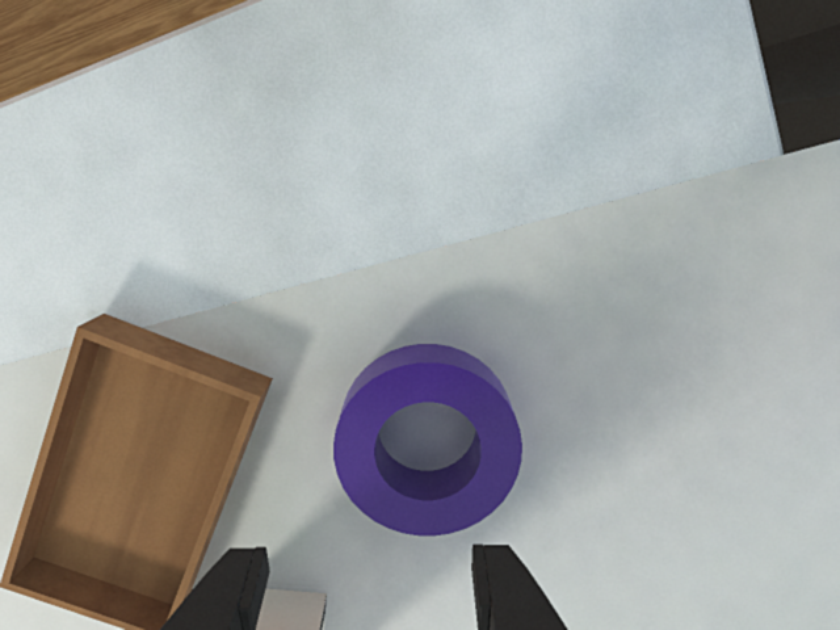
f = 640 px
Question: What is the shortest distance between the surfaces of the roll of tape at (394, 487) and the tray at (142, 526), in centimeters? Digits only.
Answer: 2.4

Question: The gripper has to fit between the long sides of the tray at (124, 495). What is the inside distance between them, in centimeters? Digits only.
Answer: 5.1

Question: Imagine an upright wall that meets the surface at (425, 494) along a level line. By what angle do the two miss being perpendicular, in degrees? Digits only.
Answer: 89

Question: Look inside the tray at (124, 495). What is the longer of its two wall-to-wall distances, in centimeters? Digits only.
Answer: 8.8

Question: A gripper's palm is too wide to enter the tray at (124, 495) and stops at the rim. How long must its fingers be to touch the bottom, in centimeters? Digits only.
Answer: 1.4

